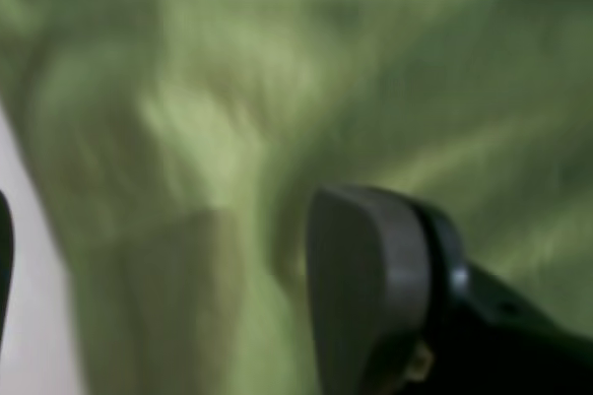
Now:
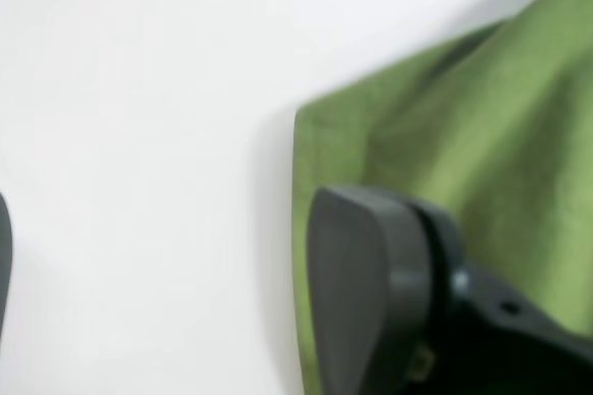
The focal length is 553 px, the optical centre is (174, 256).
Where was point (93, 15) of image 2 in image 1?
out of view
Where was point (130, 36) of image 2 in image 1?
out of view
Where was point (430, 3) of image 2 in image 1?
out of view
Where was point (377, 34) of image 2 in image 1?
out of view
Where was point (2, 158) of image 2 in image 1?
out of view
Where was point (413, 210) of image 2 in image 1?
on the gripper
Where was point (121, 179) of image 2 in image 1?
out of view
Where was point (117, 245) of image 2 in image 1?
out of view
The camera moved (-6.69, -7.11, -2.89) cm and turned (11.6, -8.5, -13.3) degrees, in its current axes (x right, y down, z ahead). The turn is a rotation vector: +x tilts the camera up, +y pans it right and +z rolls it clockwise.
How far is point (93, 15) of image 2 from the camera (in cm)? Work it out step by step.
Match in image 1: out of view, so can't triangulate
Estimated depth ≈ 31.1 cm
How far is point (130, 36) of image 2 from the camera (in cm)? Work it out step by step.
Match in image 1: out of view, so can't triangulate
Estimated depth ≈ 29.9 cm
